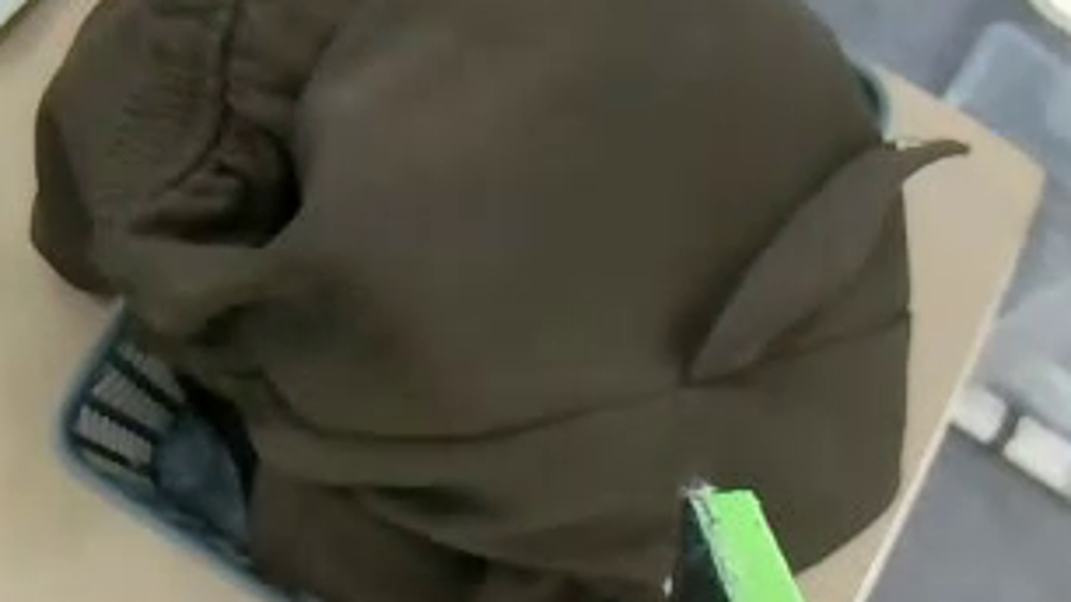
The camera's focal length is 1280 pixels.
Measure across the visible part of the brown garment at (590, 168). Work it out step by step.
Real size: about 23.2 cm
Edge pixels: (243, 408), (814, 15)
Size in the image = sqrt((814 - 243)^2 + (408 - 15)^2) = 693 px
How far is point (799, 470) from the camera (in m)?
0.395
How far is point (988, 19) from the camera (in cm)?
161.3
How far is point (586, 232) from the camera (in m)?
0.367
